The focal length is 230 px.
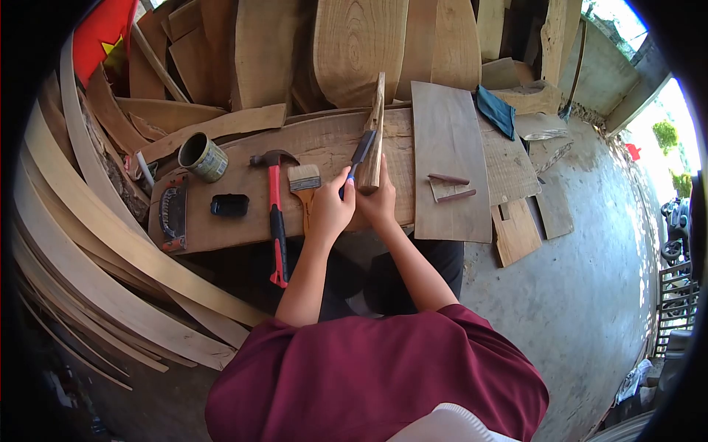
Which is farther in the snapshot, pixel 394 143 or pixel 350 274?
pixel 350 274

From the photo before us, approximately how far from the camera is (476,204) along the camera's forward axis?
0.500m

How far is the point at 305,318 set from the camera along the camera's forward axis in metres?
0.367

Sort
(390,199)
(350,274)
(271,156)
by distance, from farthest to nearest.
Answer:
(350,274) > (271,156) > (390,199)

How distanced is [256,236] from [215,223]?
0.140 meters

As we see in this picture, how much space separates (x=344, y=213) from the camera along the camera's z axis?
37.7cm

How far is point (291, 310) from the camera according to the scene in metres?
0.367

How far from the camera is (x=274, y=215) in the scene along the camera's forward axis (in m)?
0.491

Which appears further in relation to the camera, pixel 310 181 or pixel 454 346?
pixel 310 181

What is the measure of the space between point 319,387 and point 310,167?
1.515ft

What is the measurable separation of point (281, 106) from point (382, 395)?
0.685 metres

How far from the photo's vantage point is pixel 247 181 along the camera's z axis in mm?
530

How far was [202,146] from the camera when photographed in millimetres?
420

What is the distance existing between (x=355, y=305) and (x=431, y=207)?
0.354m

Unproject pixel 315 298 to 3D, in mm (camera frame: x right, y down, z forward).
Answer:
(-77, 124, 385)

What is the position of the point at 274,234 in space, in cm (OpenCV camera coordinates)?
(-18.7, 1.3, 48.2)

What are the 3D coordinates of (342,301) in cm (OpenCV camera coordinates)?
(-4.8, 21.6, 64.3)

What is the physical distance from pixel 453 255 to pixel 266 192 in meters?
0.505

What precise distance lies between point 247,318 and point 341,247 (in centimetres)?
40.0

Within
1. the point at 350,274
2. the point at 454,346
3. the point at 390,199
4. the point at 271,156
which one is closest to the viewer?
the point at 454,346

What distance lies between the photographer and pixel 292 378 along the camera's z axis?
192 mm

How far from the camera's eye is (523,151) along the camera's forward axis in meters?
0.550
